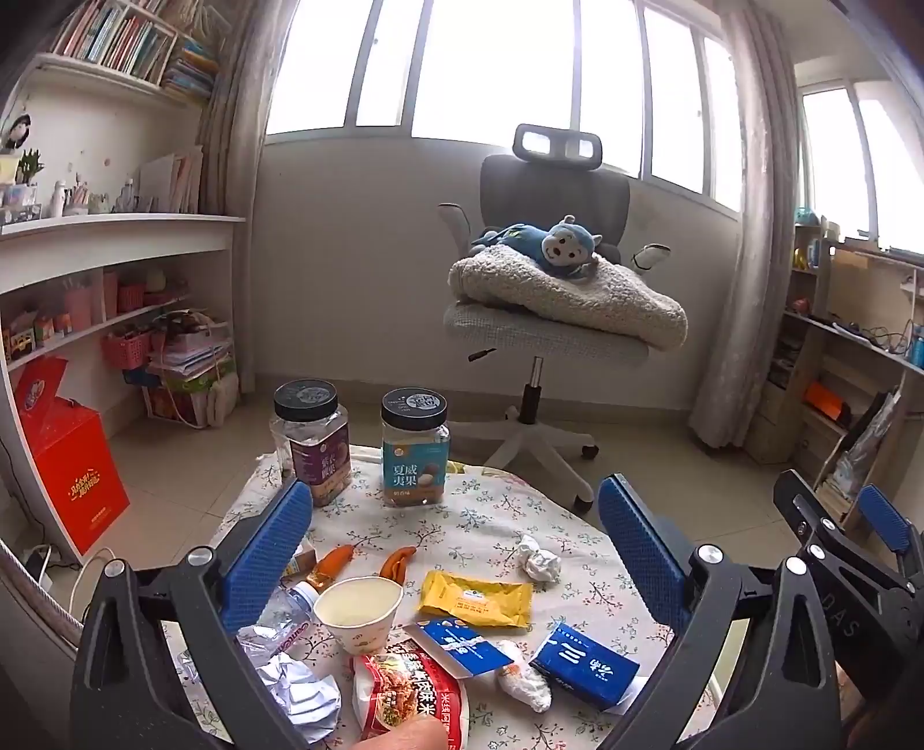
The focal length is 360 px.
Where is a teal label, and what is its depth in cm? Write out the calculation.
Position in the image: (412, 469)
Opposite edges: (383, 472), (445, 470)
Size in pixels = √((445 - 383)² + (472 - 470)²) = 62 px
Physical size ≈ 8.9 cm
Depth = focal length × physical size / size in pixels = 360 × 8.9 / 62 = 51.7 cm
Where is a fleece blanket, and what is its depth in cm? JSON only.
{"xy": [611, 300], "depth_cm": 67.2}
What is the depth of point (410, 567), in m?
0.41
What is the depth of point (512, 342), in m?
0.72
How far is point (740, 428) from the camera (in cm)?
121.3
